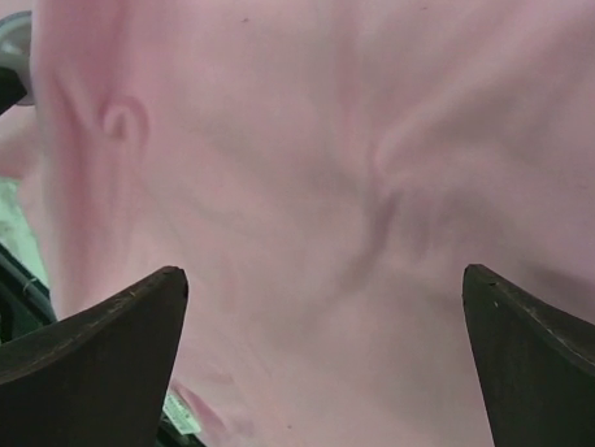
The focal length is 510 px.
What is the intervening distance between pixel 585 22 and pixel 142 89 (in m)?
0.207

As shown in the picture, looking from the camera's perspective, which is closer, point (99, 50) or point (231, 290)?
point (231, 290)

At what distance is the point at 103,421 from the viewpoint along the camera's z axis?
102 millimetres

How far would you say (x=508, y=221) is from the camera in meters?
0.160

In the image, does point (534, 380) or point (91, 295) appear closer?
point (534, 380)

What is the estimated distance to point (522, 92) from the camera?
0.491 ft

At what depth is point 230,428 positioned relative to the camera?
0.891ft

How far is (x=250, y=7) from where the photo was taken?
21.2cm

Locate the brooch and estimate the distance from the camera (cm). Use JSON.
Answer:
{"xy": [7, 42], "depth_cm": 21.8}

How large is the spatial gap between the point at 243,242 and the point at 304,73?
84 mm

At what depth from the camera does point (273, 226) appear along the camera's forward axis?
0.744ft

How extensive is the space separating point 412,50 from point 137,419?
0.138 m

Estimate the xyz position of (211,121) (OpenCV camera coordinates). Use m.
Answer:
(-0.040, -0.047, 0.239)

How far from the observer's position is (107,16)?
27.4 cm

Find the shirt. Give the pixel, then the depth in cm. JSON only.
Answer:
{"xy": [417, 92], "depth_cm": 17.2}

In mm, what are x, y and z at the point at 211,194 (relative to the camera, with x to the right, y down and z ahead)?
(-41, -14, 248)

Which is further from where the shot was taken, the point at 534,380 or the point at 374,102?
the point at 374,102

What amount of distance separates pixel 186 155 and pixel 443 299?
0.470 feet

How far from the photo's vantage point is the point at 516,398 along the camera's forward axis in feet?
0.333
